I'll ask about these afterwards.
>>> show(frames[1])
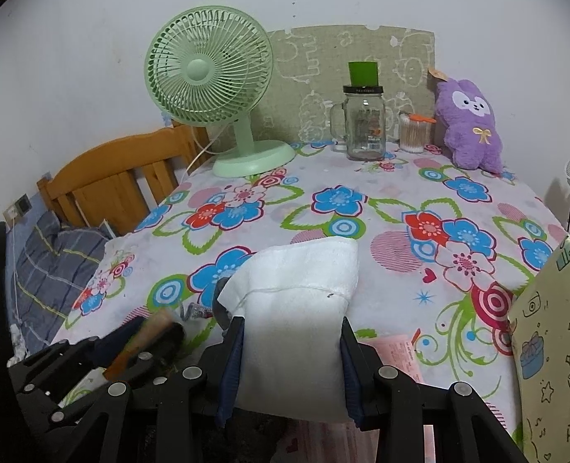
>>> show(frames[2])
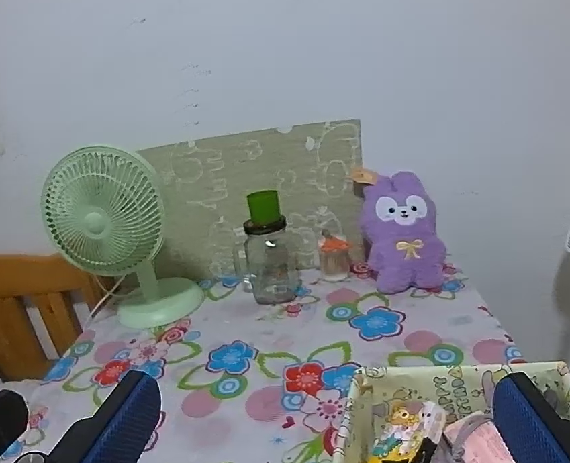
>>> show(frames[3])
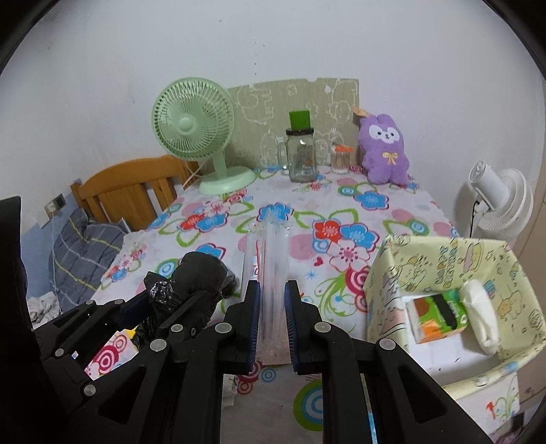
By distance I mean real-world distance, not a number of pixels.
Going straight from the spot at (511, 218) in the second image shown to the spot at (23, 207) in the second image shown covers 108.2 cm.
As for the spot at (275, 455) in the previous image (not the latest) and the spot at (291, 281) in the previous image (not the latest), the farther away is the spot at (291, 281) in the previous image (not the latest).
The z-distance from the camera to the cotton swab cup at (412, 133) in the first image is 44.5 cm.
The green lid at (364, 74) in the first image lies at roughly 36.3 cm from the camera.
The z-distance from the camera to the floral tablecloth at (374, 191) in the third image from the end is 34.4 cm.
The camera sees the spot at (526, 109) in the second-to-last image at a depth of 70.0 cm.
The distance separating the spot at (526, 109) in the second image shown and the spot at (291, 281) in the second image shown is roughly 57.4 cm.
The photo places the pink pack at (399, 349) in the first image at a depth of 14.9 cm.
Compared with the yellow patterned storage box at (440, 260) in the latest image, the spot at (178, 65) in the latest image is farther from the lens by 30.7 cm.
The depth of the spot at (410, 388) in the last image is 4.5 cm.
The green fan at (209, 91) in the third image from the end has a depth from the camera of 33.8 cm.
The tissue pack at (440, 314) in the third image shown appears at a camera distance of 16.1 cm.
